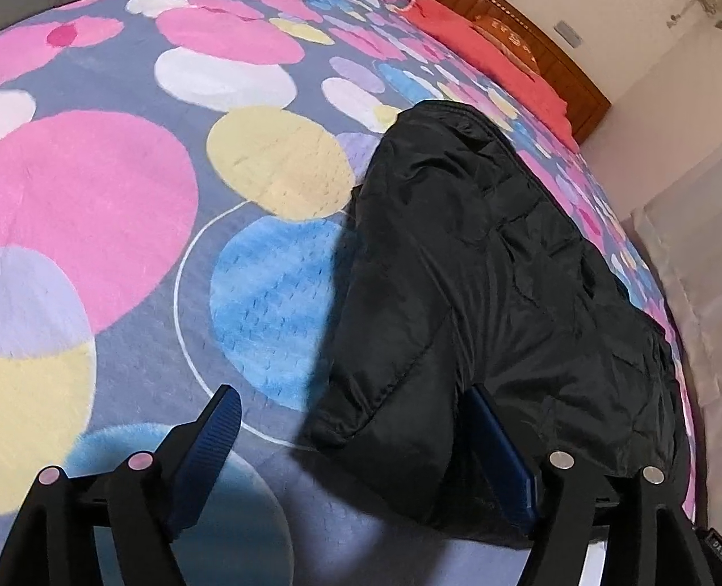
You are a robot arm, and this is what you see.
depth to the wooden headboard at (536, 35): 1258 millimetres
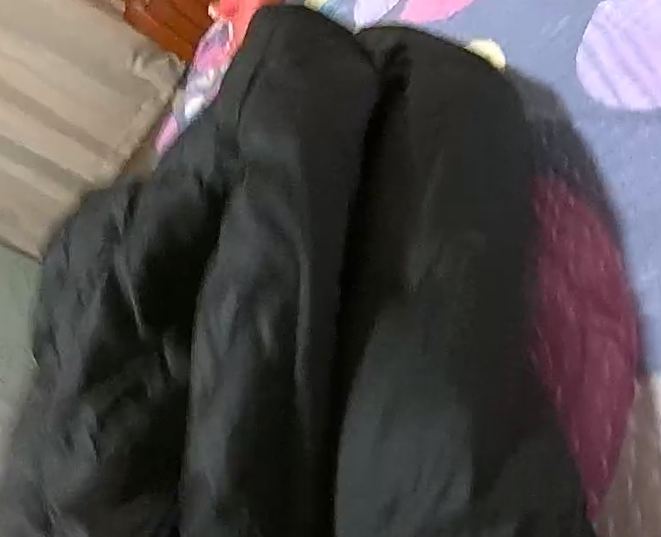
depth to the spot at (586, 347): 111 millimetres
